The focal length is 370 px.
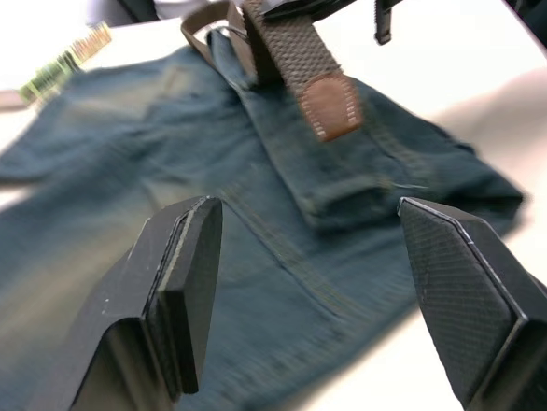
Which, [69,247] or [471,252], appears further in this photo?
[69,247]

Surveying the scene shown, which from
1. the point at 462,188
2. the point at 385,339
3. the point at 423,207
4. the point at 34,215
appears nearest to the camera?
the point at 423,207

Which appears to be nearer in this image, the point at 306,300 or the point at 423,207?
the point at 423,207

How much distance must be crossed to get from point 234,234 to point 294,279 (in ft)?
0.192

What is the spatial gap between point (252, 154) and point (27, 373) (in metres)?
0.203

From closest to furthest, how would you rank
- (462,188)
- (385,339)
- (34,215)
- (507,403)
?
(507,403), (385,339), (462,188), (34,215)

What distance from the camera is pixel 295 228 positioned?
0.743 feet

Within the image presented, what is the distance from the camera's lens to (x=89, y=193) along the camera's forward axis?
0.309 meters

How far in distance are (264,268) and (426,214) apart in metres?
0.135

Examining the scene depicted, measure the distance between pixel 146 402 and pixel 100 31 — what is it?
0.739 meters

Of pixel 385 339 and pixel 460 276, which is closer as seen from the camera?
pixel 460 276

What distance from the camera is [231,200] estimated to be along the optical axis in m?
0.263

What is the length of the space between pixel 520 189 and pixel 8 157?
0.468 meters

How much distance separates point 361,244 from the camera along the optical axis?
0.675ft

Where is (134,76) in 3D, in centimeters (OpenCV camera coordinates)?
(-19.4, -18.1, 51.4)

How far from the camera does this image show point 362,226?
0.710 ft

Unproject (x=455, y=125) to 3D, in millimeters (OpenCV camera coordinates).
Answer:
(140, -61, 278)

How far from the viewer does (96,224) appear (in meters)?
0.278

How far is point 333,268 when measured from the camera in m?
0.196

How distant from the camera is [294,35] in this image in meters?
0.238

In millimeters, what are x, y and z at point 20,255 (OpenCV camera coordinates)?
(-185, 37, 267)

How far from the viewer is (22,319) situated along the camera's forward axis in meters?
0.220

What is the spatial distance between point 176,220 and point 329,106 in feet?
0.553
